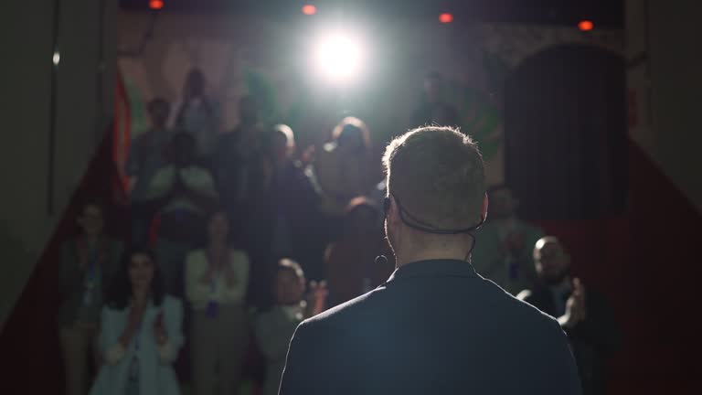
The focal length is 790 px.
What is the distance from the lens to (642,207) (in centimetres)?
725

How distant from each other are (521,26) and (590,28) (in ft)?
2.87

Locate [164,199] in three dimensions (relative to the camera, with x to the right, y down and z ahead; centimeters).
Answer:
(-148, 2, 625)

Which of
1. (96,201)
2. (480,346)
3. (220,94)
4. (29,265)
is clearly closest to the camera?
(480,346)

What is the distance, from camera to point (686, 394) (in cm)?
596

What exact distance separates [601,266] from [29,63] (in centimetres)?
505

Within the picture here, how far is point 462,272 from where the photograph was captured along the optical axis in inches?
55.0

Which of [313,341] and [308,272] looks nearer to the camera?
[313,341]

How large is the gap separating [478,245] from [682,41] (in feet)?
9.21

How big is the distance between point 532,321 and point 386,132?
29.1 feet

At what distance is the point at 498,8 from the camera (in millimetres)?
9734

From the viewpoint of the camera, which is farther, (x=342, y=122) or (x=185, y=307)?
(x=342, y=122)

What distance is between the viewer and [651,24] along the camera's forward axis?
286 inches

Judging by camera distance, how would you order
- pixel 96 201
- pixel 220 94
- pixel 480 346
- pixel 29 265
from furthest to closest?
pixel 220 94 > pixel 96 201 > pixel 29 265 > pixel 480 346

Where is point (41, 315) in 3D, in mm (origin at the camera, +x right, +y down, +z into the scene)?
(-2143, 820, 5469)

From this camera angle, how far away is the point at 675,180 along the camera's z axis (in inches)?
268

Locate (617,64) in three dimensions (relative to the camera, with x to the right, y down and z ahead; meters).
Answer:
(3.39, -1.69, 10.05)

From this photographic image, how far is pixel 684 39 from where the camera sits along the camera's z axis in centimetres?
685

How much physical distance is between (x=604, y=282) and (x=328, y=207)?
267cm

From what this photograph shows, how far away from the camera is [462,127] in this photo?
966 centimetres

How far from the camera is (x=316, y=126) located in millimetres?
10000

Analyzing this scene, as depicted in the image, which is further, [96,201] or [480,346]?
[96,201]

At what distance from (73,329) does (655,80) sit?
5.41 meters
